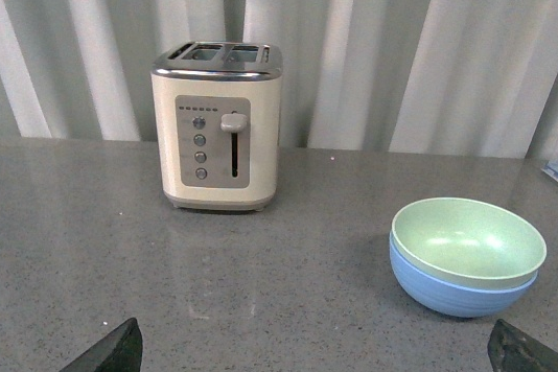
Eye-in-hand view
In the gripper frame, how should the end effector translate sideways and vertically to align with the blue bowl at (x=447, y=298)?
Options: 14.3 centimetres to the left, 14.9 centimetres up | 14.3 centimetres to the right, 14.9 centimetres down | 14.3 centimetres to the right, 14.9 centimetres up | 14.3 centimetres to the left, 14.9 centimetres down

14.3 centimetres to the right, 14.9 centimetres down

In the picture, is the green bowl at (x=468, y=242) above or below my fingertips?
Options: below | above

above

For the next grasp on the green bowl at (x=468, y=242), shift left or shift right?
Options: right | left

right

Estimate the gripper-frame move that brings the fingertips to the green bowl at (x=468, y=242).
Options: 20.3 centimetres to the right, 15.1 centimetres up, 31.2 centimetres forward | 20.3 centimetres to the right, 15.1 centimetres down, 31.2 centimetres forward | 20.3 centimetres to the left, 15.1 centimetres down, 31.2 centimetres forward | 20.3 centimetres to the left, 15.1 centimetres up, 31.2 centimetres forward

20.3 centimetres to the right, 15.1 centimetres down, 31.2 centimetres forward

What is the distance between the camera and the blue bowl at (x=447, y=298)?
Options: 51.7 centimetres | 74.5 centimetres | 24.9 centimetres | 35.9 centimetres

35.9 centimetres

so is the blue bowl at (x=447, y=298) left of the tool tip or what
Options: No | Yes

No

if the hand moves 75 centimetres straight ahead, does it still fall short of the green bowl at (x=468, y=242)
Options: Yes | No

No

